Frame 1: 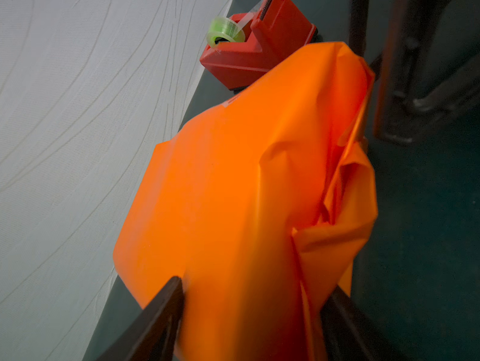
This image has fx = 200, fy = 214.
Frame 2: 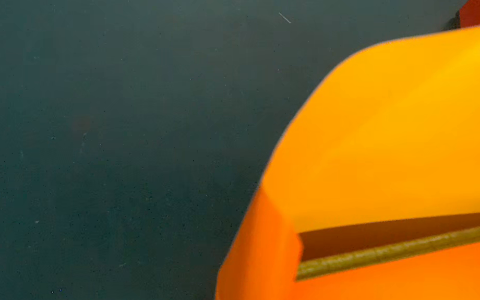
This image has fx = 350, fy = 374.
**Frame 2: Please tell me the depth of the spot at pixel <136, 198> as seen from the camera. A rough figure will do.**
It's about 24 cm away.

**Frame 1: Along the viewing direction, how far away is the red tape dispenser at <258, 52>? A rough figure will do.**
The camera is 21 cm from the red tape dispenser at <258, 52>.

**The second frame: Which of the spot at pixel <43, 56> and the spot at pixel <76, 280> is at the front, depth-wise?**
Going with the spot at pixel <76, 280>.

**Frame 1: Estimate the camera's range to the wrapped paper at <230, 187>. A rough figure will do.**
Approximately 9 cm.

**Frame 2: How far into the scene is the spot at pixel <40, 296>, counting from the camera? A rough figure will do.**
Roughly 21 cm.

